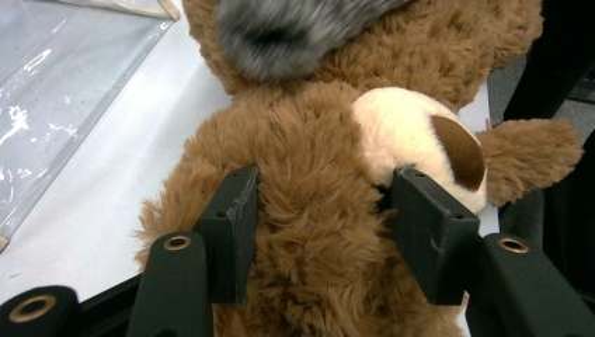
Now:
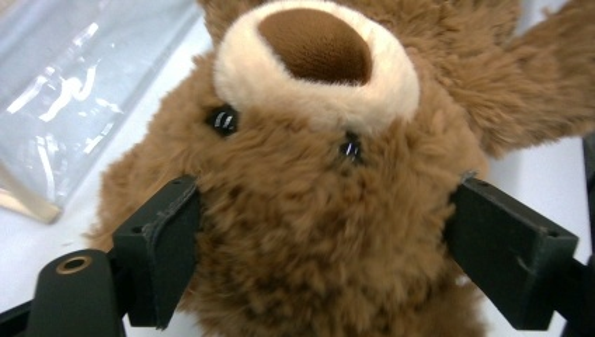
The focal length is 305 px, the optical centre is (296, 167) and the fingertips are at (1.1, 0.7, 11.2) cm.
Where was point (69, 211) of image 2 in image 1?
[15, 241]
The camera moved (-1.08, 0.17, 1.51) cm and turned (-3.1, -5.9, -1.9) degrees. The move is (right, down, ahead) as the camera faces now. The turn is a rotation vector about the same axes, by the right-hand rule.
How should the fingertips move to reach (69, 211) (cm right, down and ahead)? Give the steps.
In image 1: (15, 241)
Lens distortion: small
Corrected for the turn = (15, 241) rotated by (3.1, 5.9, 1.9) degrees = (69, 210)
Parallax in y = 210 - 211 = -1 px, too small to triangulate
Depth by eye ≈ 19.6 cm
Right of the camera = (x - centre x) × depth / focal length = (69 - 296) × 19.6 / 305 = -14.6 cm
Down from the camera = (y - centre y) × depth / focal length = (211 - 167) × 19.6 / 305 = 2.8 cm
Offset = (right, down, depth) - fingertips = (-14.6, 2.8, 19.6) - (1.1, 0.7, 11.2) = (-15.7, 2.1, 8.4) cm
Between the fingers? no
